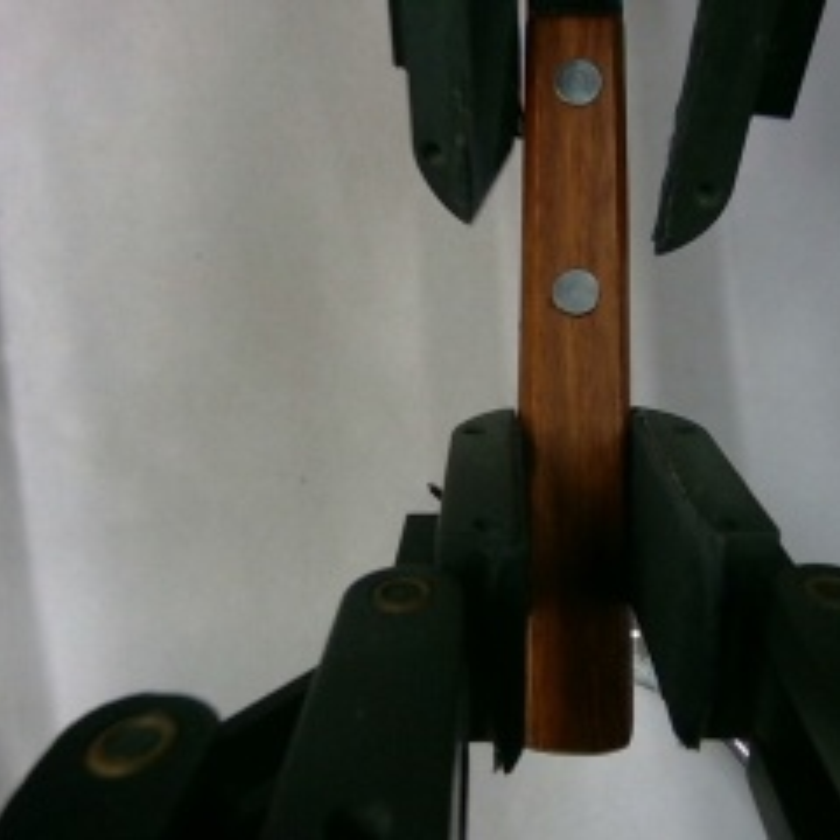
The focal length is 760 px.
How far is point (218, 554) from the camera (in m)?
0.170
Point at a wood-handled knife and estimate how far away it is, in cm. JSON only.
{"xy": [575, 351], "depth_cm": 8.7}
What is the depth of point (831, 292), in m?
0.145
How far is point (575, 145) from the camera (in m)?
0.086
